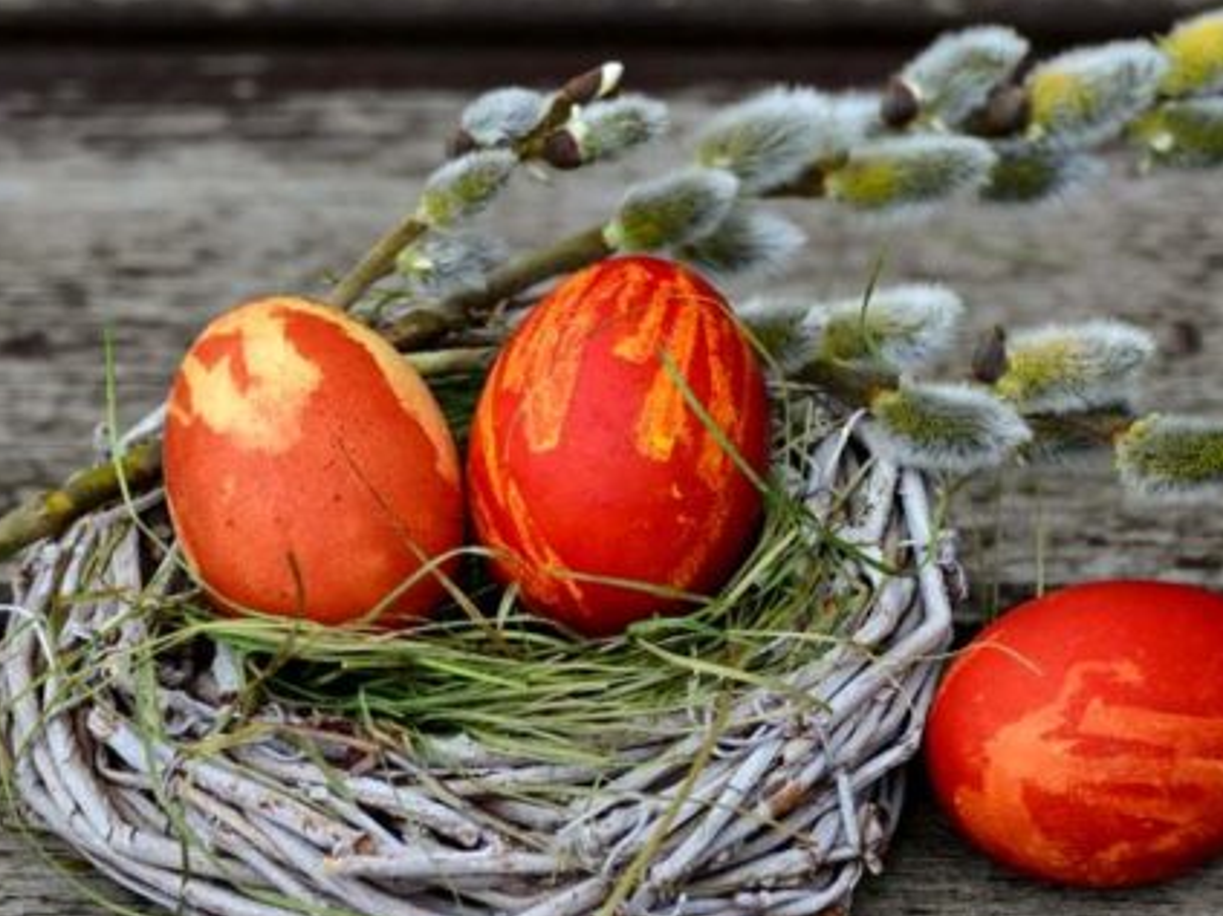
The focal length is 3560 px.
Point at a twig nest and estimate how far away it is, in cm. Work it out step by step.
Position in the image: (469, 801)
Edges: (18, 793), (920, 723)
Apparent size = √((920 − 18)² + (793 − 723)²) = 905 px
True size ≈ 13.0 cm
Depth = focal length × true size ÷ apparent size = 3560 × 13.0 ÷ 905 = 51.1 cm
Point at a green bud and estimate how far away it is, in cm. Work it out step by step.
Position in the image: (949, 426)
Edges: (871, 411), (1030, 437)
Apparent size = √((1030 − 871)² + (437 − 411)²) = 161 px
True size ≈ 2.5 cm
Depth = focal length × true size ÷ apparent size = 3560 × 2.5 ÷ 161 = 55.3 cm
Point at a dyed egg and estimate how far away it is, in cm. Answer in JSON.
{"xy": [1120, 732], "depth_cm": 50.9}
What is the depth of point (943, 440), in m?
0.542
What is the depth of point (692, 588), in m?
0.543
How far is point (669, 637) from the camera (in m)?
0.540
